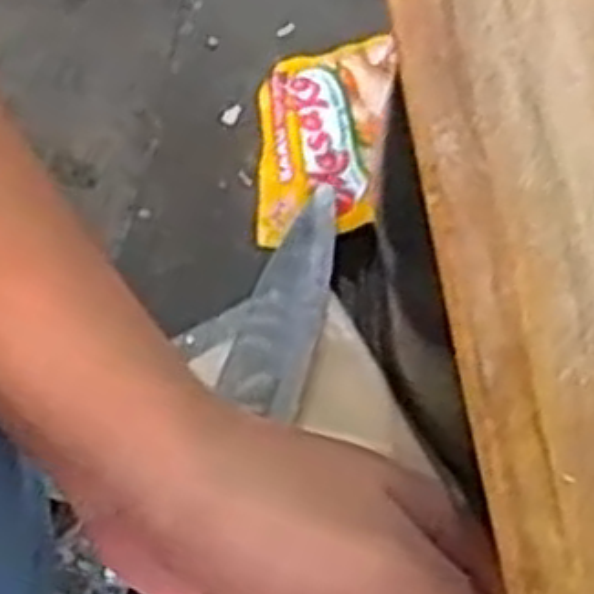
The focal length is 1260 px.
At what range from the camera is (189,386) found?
0.335 meters

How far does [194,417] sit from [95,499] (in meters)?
0.035

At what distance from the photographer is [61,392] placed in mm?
325

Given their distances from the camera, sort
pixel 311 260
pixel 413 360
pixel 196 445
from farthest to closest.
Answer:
pixel 311 260
pixel 413 360
pixel 196 445

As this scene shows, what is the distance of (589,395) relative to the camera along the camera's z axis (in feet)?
1.020

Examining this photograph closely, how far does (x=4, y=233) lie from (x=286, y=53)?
0.836ft

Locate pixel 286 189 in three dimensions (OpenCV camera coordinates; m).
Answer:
(-0.004, -0.045, 0.520)

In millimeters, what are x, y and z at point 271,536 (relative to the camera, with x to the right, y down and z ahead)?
(-6, 59, 318)

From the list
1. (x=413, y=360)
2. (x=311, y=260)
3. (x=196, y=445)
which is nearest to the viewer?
(x=196, y=445)

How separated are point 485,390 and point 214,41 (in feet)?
0.963

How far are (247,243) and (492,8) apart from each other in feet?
0.613

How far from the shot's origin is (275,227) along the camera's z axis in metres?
0.514

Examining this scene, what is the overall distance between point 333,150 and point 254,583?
0.235m

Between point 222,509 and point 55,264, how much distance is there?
76 millimetres

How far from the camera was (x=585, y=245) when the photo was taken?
327 millimetres

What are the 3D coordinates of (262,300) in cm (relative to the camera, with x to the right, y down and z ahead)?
(-1.3, 0.1, 49.3)

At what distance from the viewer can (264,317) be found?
490 mm

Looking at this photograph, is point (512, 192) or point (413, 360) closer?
point (512, 192)

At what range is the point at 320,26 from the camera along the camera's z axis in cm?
55.8

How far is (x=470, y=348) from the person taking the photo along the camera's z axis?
0.321 meters

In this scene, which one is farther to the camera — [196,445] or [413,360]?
[413,360]

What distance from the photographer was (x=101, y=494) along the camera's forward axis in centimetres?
33.6
